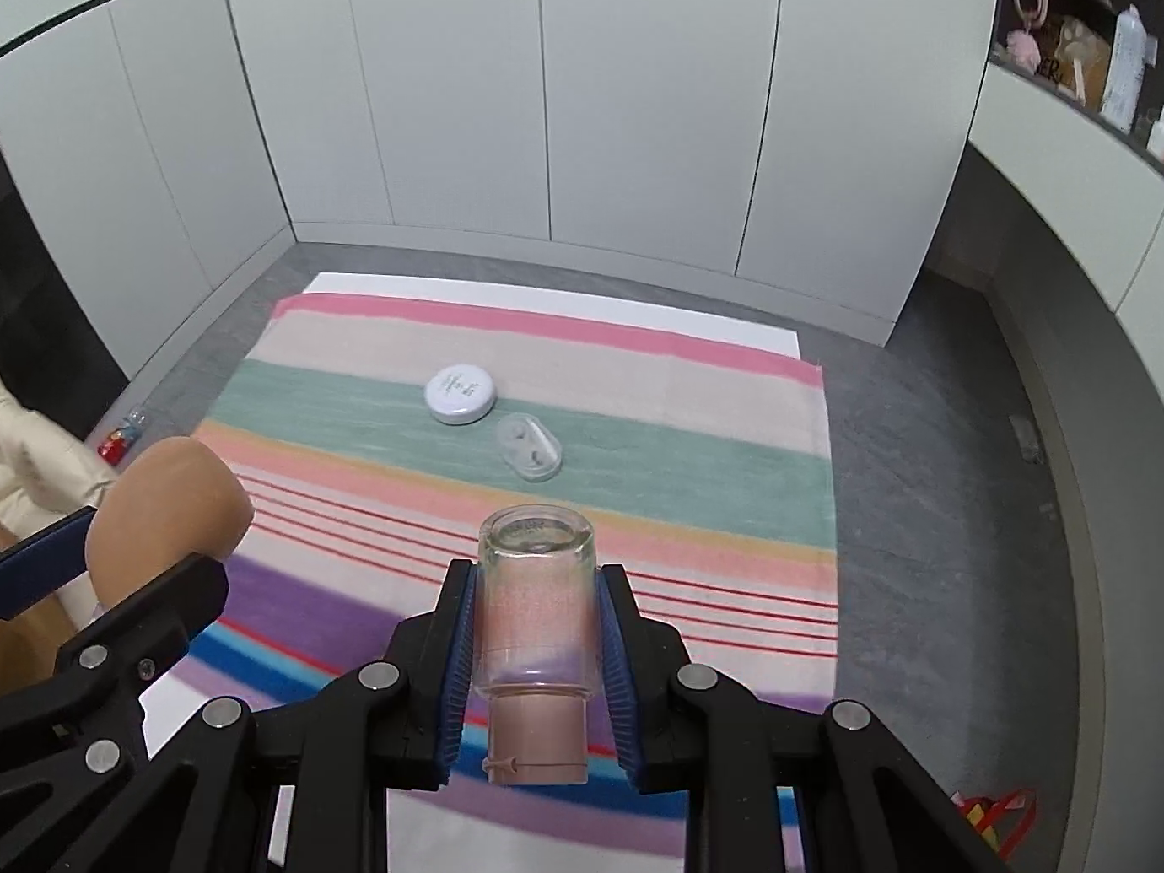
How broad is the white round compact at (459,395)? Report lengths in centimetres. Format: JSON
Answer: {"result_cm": 5.6}
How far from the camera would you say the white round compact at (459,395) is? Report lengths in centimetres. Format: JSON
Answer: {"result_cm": 41.7}
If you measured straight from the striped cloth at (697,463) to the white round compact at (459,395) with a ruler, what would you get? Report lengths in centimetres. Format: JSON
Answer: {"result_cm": 19.6}
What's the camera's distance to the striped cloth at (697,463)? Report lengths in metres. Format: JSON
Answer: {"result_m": 0.384}
